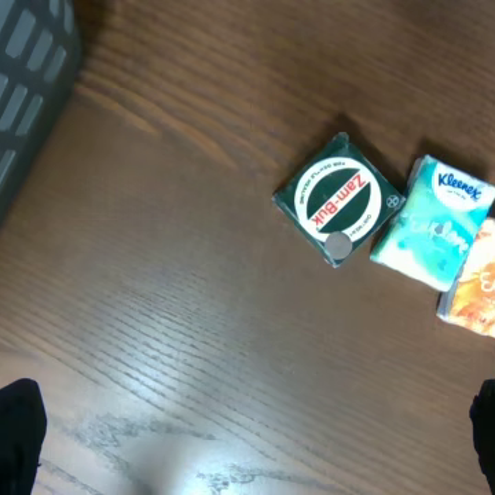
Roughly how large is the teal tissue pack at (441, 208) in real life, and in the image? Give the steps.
Physical size ≈ 7.3 cm
Endpoints: (409, 275), (459, 171)
Size in pixels = √((459 − 409)² + (275 − 171)²) = 115 px
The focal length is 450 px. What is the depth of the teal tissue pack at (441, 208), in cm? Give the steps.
Distance = focal length × physical size ÷ size in pixels = 450 × 7.3 ÷ 115 = 28.6 cm
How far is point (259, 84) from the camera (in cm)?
30.6
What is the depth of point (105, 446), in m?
0.323
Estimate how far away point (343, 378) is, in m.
0.317
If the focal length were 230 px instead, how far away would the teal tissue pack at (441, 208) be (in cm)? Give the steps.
Distance = focal length × physical size ÷ size in pixels = 230 × 7.3 ÷ 115 = 14.6 cm
